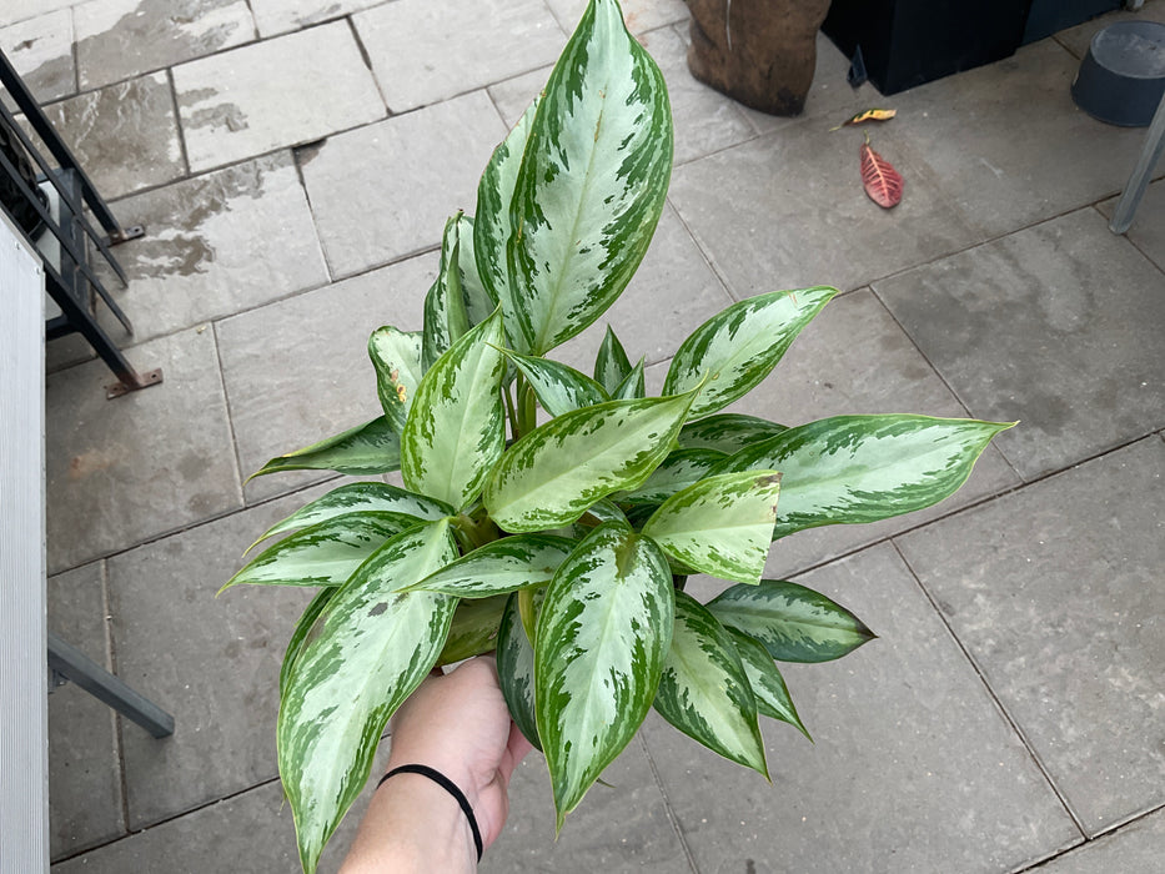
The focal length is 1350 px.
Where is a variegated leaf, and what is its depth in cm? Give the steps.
Location: (599, 654)
Edge pixels: (560, 829), (627, 527)
Span in the image = √((627 - 560)² + (829 - 527)²) = 309 px
Actual span ≈ 14.8 cm
Depth = focal length × actual span / span in the image = 1350 × 14.8 / 309 = 64.7 cm
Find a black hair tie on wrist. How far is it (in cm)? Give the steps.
Location: (448, 789)
Edge pixels: (401, 765), (481, 833)
Span in the image = √((481 - 401)² + (833 - 765)²) = 105 px
Actual span ≈ 6.2 cm
Depth = focal length × actual span / span in the image = 1350 × 6.2 / 105 = 79.7 cm
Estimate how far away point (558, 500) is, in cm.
67.0
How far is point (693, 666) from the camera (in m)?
0.738
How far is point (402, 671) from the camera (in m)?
0.661
